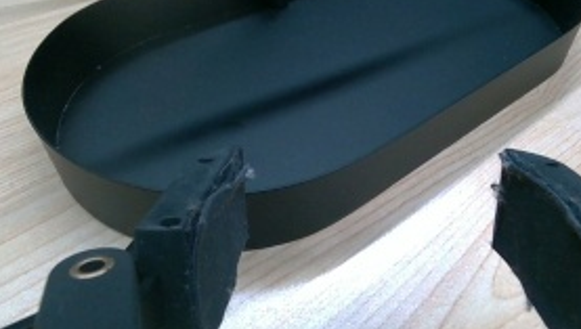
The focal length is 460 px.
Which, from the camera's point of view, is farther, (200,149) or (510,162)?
(200,149)

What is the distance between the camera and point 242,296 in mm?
147

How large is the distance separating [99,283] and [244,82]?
0.546 feet

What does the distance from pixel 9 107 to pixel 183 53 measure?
8.1cm

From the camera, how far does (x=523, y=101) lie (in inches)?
8.53

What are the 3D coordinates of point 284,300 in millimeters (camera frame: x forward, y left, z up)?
(146, 2, -43)

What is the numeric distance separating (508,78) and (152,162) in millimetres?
154

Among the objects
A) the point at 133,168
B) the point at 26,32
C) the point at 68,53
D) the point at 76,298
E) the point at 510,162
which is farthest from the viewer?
the point at 26,32

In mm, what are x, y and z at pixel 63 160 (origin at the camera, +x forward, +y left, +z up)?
(151, 72, 1)

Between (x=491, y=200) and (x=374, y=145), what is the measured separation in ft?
0.172

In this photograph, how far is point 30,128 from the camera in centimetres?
20.1

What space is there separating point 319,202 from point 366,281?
0.100 feet

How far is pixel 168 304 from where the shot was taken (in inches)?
2.88

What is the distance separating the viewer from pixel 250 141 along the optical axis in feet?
0.637

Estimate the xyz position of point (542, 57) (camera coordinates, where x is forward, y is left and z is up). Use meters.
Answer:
(0.203, -0.118, 0.050)

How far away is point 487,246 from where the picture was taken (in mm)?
159

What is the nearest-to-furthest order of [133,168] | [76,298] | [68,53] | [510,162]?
1. [76,298]
2. [510,162]
3. [133,168]
4. [68,53]

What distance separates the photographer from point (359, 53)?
241mm

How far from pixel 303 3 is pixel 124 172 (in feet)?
0.517

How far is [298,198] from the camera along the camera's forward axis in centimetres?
14.6

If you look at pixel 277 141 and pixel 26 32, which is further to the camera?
pixel 26 32

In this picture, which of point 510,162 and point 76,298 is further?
point 510,162

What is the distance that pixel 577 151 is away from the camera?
19.3 cm
